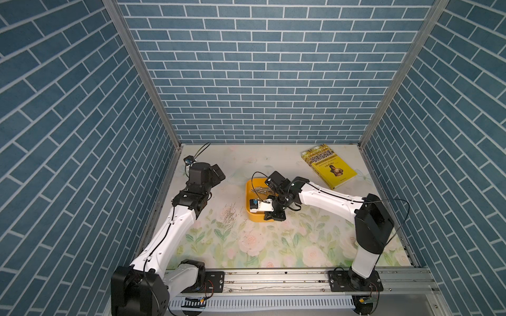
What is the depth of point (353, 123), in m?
1.159
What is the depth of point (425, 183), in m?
0.793
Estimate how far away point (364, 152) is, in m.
1.260
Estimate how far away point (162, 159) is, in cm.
110.0
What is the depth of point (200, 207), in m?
0.576
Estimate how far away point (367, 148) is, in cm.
123.4
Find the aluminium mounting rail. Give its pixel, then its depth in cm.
(279, 281), 76.6 cm
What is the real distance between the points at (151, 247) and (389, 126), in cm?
114.4
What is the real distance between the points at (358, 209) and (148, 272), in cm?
49.4
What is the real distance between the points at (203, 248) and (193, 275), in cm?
21.8
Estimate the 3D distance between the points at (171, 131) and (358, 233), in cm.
109.7
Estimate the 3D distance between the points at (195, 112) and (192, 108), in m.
0.033
